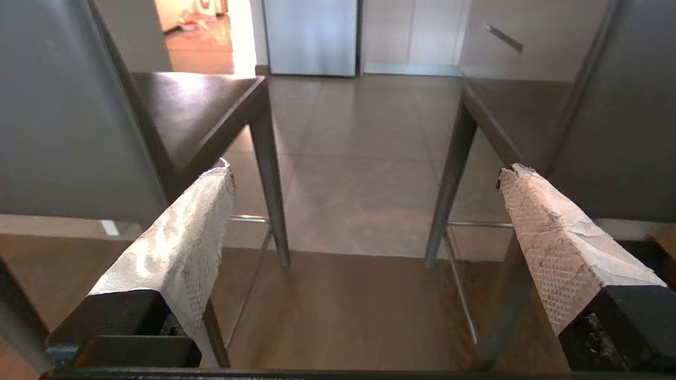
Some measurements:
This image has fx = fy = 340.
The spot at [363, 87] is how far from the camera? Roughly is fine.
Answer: 2189 mm, roughly.
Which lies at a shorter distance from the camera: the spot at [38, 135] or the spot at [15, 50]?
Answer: The spot at [15, 50] is closer to the camera.
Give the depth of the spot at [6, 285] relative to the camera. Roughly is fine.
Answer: About 534 mm.
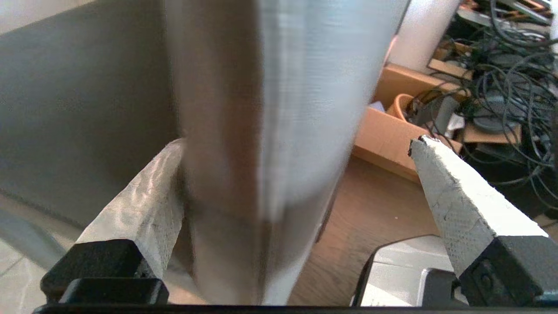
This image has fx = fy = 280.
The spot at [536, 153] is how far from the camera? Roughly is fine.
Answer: 681 mm, roughly.
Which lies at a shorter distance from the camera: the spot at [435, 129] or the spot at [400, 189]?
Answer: The spot at [435, 129] is closer to the camera.
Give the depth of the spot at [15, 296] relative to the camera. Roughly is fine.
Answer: About 635 mm.
